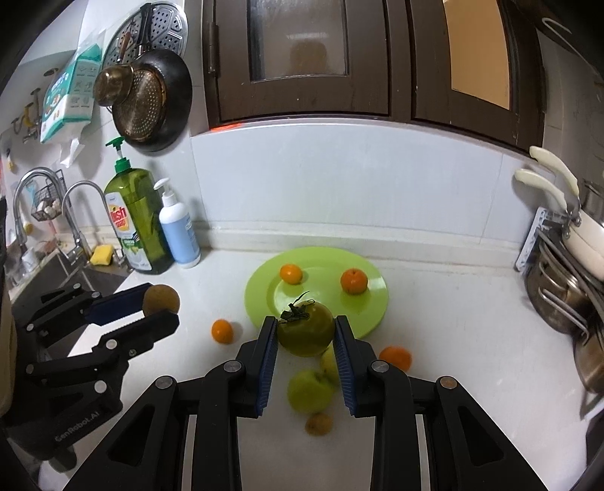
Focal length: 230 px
When the green plate at column 374, row 298 and the green tomato at column 307, row 329 are compared by camera distance, the farther is the green plate.
The physical width of the green tomato at column 307, row 329 comes out to 1.1 inches.
Relative to the camera, the bench at column 453, row 340 sits at a depth of 10.8 inches.
